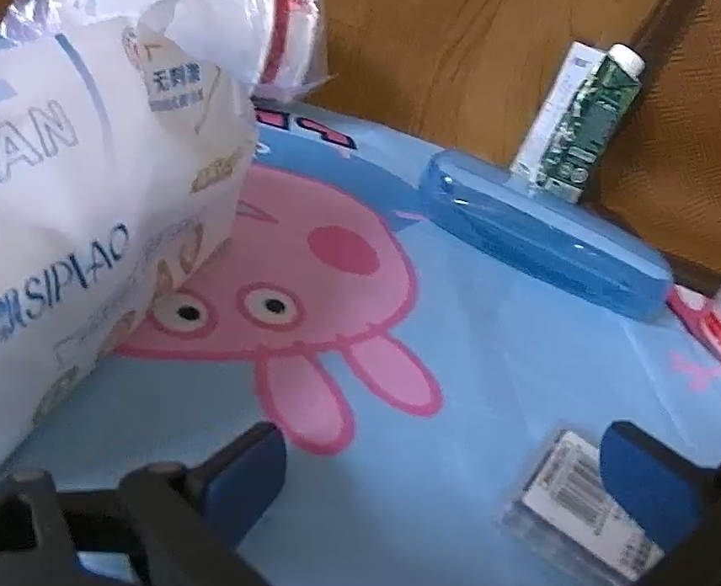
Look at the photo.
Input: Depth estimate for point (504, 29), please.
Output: I'd estimate 18.3 in.
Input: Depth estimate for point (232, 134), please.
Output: I'd estimate 8.0 in.
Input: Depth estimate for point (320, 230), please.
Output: I'd estimate 11.0 in.
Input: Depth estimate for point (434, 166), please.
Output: I'd estimate 12.6 in.
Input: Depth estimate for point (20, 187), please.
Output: I'd estimate 4.5 in.
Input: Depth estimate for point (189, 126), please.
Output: I'd estimate 7.0 in.
